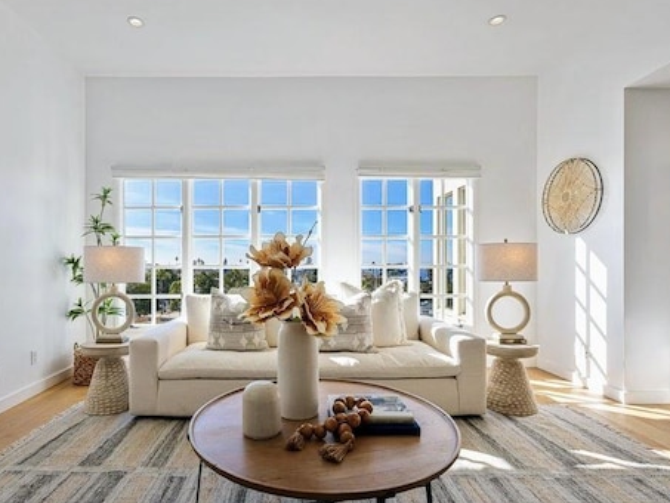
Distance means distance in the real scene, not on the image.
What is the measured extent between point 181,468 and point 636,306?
3.41 m

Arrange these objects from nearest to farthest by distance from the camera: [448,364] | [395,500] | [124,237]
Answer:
[395,500]
[448,364]
[124,237]

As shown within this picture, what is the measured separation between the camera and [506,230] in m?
4.55

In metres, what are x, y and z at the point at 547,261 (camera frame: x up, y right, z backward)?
(-0.09, 1.99, -4.42)

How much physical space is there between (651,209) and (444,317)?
6.17 ft

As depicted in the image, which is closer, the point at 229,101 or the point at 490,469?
the point at 490,469

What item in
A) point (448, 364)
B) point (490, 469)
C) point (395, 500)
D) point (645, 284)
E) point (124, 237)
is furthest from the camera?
point (124, 237)

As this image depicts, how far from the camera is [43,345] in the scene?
343cm

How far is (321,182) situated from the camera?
4.35 metres

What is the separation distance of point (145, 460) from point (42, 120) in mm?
2892

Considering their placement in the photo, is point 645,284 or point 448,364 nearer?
point 448,364

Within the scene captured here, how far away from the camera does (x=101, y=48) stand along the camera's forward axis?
361cm

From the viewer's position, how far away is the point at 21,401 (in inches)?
122

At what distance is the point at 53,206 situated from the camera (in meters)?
3.61

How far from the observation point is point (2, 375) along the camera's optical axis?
9.56 ft

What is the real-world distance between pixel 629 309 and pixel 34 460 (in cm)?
410

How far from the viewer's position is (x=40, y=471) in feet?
6.88

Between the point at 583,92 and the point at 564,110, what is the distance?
0.24 meters

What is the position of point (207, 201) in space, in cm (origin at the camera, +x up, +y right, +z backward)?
(50, -129, -433)

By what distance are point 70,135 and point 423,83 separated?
3.40 meters

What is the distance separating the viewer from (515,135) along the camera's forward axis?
180 inches

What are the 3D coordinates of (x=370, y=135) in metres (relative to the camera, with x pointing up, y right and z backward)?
(1.13, 0.33, -4.40)

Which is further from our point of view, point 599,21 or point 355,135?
point 355,135
